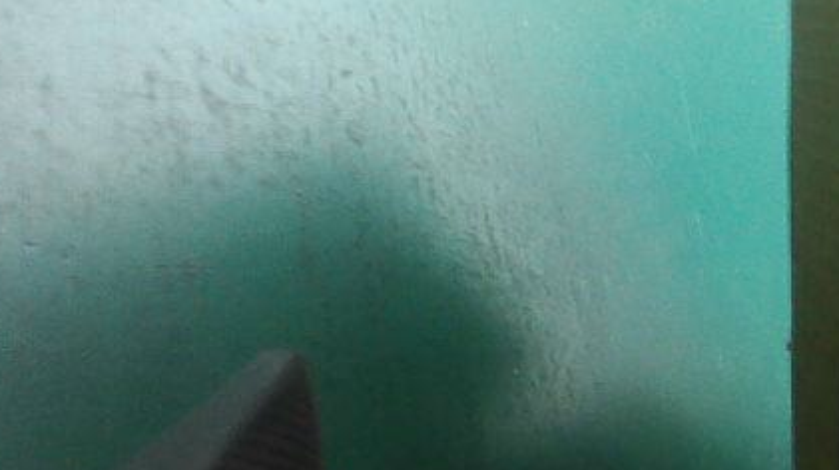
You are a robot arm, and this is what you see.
Are the gripper fingertips closer than 0.5 metres to the teal-green cover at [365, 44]? Reply YES or NO. -> YES
